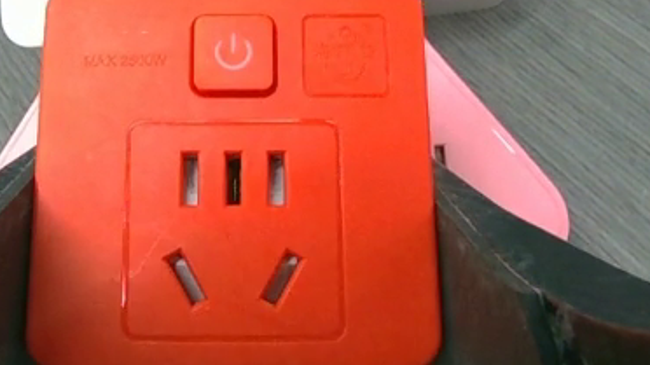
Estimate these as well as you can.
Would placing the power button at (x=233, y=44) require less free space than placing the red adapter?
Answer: Yes.
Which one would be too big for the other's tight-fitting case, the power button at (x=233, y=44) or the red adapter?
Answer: The red adapter.
